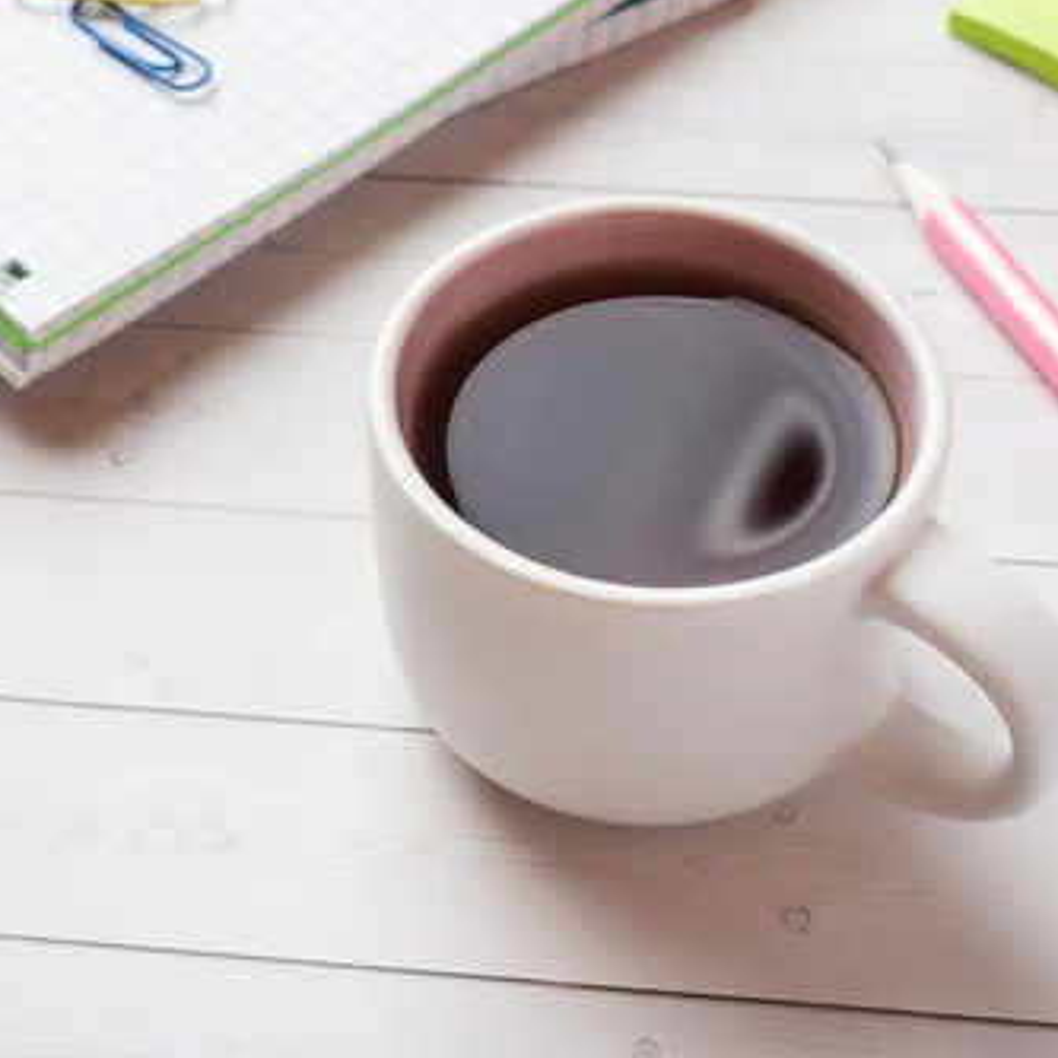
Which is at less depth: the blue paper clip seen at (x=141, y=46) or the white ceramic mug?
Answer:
The white ceramic mug
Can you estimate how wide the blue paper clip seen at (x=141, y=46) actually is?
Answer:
~0.8cm
